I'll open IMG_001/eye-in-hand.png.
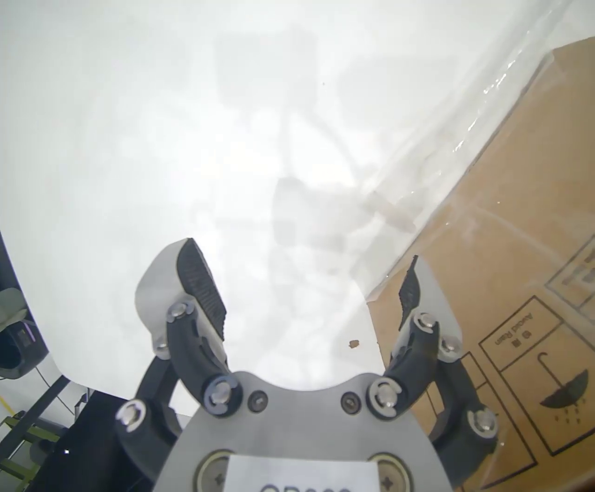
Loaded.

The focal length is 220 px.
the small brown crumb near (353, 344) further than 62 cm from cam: no
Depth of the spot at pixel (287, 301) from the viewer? Roughly 23.3 cm.
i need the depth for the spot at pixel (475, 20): It's 12.3 cm away.
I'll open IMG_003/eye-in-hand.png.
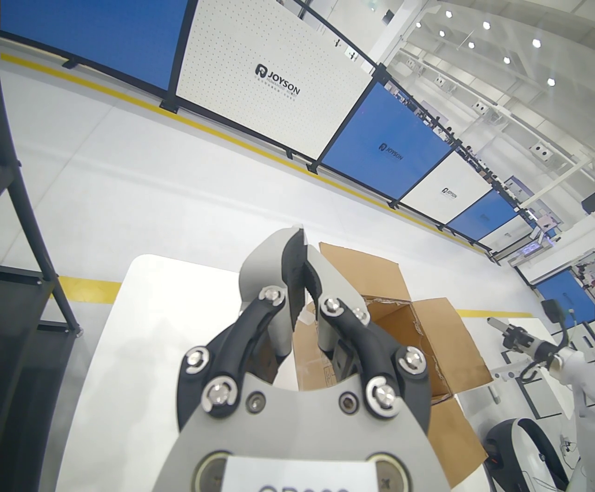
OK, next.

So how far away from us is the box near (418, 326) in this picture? It's roughly 54.4 cm from the lens.
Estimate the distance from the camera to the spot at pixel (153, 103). Roughly 182.3 cm from the viewpoint.
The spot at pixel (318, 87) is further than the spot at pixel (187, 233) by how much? About 62.9 cm further away.
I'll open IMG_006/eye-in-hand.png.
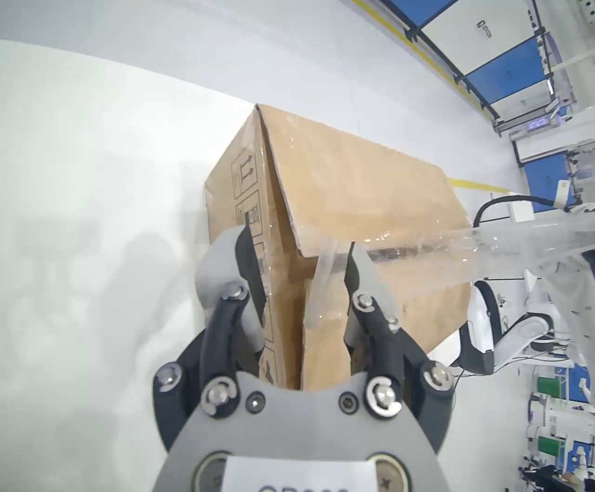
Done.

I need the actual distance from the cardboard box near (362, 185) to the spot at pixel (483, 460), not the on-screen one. My estimate is 379.5 cm.
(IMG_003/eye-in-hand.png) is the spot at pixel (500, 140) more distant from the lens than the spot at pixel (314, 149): yes
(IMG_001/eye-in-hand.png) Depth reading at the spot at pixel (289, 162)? It's 17.2 cm away.
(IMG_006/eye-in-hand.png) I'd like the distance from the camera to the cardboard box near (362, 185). About 19.3 cm.
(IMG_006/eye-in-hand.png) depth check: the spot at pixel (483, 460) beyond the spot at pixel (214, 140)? yes
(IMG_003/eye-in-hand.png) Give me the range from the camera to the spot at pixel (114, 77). About 162.7 cm.
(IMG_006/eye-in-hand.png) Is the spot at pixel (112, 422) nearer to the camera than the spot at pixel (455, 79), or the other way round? The spot at pixel (112, 422).
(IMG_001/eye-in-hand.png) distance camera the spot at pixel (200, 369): 6.6 cm.
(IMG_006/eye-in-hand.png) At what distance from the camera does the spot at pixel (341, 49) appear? It's roughly 146.3 cm from the lens.
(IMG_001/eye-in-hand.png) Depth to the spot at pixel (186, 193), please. About 18.8 cm from the camera.
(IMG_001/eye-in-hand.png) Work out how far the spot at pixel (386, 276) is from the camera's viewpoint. Its depth is about 20.9 cm.
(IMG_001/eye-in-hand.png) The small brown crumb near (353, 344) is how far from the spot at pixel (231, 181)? Around 21.5 cm.
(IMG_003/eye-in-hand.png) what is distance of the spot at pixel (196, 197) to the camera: The depth is 145.3 cm.
